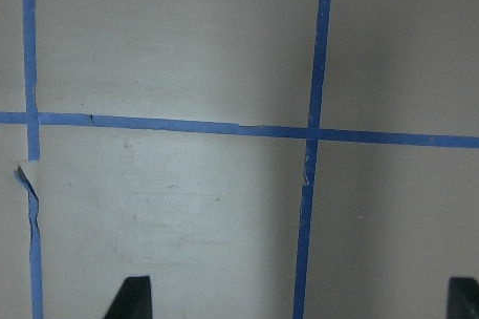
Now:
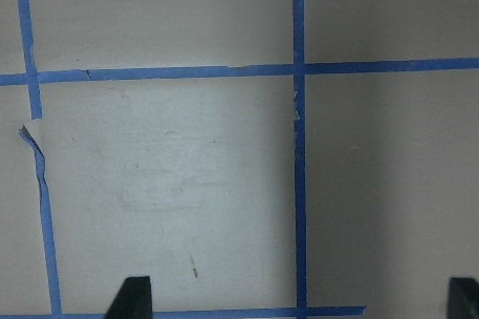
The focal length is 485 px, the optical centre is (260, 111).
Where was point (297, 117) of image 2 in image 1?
[306, 182]
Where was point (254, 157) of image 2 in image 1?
[257, 219]
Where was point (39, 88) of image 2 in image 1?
[38, 129]
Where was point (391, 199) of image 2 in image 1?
[395, 273]
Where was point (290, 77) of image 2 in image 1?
[303, 141]
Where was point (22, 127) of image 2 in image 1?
[18, 168]
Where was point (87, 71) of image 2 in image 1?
[91, 117]
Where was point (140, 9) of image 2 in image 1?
[153, 58]
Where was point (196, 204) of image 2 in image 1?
[193, 261]
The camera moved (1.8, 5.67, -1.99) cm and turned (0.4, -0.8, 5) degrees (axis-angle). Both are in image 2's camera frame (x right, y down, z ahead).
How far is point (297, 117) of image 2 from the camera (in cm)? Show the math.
Match in image 1: (306, 182)
Lens distortion: small
Corrected for the turn = (306, 182) rotated by (-0.4, 0.8, -5) degrees = (319, 181)
Disparity in y = 181 - 117 = 64 px
Pixels from centre = 181 - 111 = 70 px
Depth = (focal length * move down - pixels from centre * move ahead) / disparity = (485 * 5.67 - 70 * (-1.99)) / 64 = (2749.95 - (-139.3)) / 64 = 2889.25 / 64 = 45.1 cm
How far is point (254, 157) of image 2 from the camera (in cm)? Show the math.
Match in image 1: (257, 219)
Lens distortion: small
Corrected for the turn = (257, 219) rotated by (-0.4, 0.8, -5) degrees = (273, 222)
Disparity in y = 222 - 157 = 65 px
Pixels from centre = 222 - 111 = 111 px
Depth = (focal length * move down - pixels from centre * move ahead) / disparity = (485 * 5.67 - 111 * (-1.99)) / 65 = (2749.95 - (-220.89)) / 65 = 2970.84 / 65 = 45.7 cm
